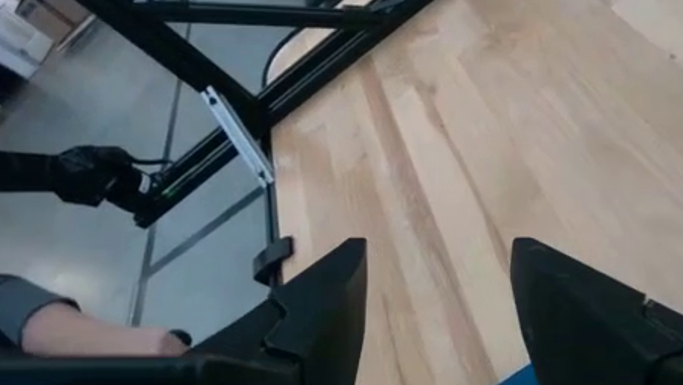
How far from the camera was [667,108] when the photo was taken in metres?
0.34

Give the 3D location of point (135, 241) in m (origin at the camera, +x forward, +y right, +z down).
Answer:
(2.841, -1.131, 0.269)

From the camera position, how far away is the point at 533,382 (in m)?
0.27

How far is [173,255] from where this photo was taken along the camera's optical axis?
97.60 inches

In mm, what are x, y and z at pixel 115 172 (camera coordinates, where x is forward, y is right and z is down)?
(749, -328, -31)

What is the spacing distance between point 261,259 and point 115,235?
2.77 m

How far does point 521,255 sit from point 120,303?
2.79 meters

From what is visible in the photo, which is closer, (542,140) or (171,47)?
(542,140)

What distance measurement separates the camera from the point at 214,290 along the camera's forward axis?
211.4cm

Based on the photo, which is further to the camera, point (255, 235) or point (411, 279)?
point (255, 235)

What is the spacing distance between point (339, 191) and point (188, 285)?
1.89 m

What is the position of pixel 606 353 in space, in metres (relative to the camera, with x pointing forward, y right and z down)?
(0.065, 0.037, 0.022)

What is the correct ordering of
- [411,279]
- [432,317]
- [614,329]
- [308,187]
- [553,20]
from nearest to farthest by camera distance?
[614,329] → [432,317] → [411,279] → [553,20] → [308,187]

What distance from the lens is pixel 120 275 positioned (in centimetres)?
273.2

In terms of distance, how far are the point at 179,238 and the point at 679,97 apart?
2.45m

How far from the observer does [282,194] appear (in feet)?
2.04

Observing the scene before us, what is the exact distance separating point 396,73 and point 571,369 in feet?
1.78

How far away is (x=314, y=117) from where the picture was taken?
663mm

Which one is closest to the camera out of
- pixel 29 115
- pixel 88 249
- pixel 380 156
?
pixel 380 156

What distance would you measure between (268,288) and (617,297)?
19.86 inches

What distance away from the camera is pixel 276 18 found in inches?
24.03

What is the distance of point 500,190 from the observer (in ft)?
1.34

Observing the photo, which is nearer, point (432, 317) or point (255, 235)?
point (432, 317)
